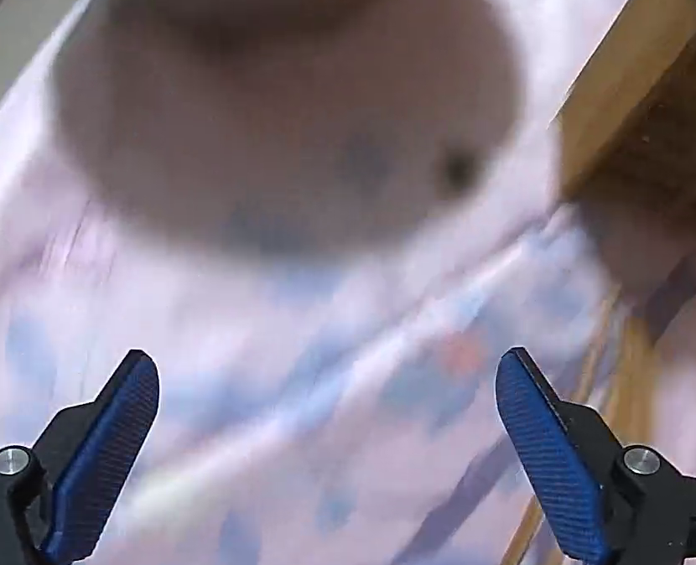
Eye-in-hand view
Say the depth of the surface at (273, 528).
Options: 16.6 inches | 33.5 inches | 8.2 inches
8.2 inches
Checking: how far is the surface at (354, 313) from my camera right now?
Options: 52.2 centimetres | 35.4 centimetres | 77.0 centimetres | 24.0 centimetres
24.0 centimetres
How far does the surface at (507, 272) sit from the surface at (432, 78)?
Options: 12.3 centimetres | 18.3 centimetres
12.3 centimetres
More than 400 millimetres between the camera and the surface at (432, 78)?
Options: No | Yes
No
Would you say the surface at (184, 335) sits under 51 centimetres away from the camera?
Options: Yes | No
Yes
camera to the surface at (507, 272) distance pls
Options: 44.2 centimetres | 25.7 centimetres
25.7 centimetres
